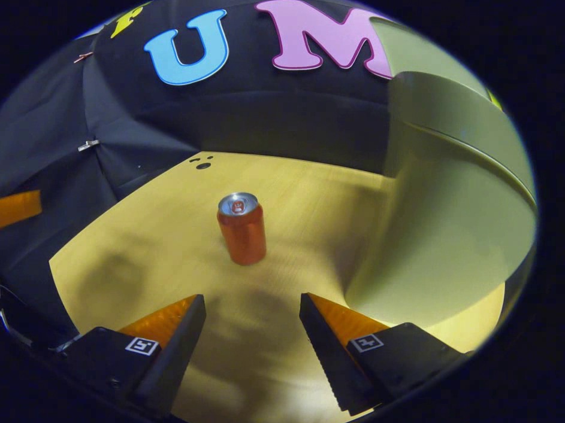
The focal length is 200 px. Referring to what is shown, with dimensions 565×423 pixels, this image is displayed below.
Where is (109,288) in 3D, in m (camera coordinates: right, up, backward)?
(-0.313, -0.163, -0.221)

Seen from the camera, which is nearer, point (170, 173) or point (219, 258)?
point (219, 258)

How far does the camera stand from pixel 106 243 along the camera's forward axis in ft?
1.01

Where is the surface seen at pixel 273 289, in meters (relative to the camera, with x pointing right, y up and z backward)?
(-0.009, -0.125, -0.254)

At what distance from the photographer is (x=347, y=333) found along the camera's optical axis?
0.08 meters

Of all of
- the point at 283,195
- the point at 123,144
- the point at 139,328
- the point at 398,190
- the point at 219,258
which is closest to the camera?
the point at 139,328

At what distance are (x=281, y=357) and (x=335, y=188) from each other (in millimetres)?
413

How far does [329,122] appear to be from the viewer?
44.3 centimetres

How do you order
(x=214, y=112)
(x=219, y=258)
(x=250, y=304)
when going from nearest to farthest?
1. (x=250, y=304)
2. (x=219, y=258)
3. (x=214, y=112)

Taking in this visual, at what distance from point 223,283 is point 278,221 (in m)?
0.17

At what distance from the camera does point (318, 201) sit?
421 mm

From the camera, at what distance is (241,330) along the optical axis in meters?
0.20

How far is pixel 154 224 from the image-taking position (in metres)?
0.37

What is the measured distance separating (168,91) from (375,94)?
2.020 ft

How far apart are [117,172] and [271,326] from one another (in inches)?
37.47

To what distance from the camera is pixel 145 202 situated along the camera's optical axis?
0.45 meters

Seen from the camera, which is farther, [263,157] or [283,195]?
[263,157]

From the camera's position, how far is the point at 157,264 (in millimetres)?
283

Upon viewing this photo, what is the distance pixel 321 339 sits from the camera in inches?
3.57

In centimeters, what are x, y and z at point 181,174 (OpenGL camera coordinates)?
(-33.8, 14.9, -58.4)

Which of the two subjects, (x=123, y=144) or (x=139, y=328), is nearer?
(x=139, y=328)

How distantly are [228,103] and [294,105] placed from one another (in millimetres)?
199

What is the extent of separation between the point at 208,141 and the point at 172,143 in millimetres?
182
